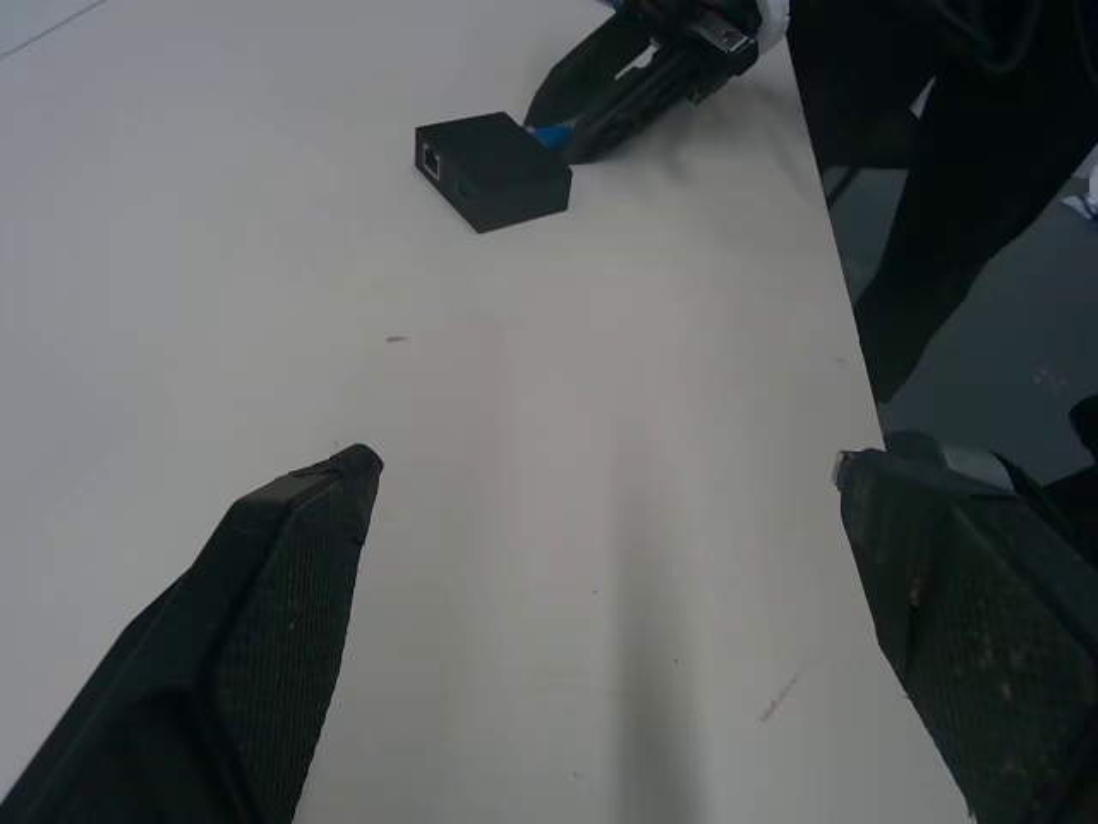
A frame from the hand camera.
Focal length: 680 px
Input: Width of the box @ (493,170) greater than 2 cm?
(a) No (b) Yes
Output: b
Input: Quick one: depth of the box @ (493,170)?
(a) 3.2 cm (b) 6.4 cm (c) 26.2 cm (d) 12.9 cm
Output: c
